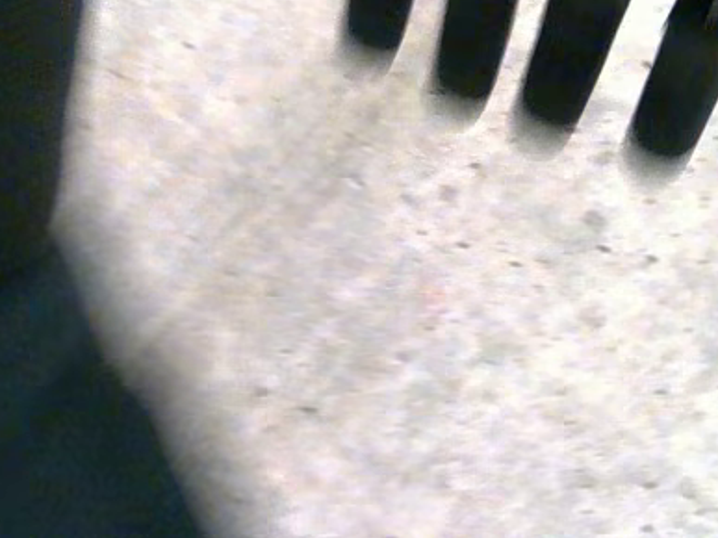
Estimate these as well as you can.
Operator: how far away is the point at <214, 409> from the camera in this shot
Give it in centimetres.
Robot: Estimated at 53.1 centimetres.
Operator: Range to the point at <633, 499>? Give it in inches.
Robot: 18.0 inches, roughly.
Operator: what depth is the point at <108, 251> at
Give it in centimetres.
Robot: About 57.8 centimetres.
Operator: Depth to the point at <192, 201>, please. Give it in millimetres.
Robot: Maybe 569 millimetres.
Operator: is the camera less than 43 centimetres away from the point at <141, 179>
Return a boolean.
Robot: False
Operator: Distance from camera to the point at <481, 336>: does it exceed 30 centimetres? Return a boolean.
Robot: True
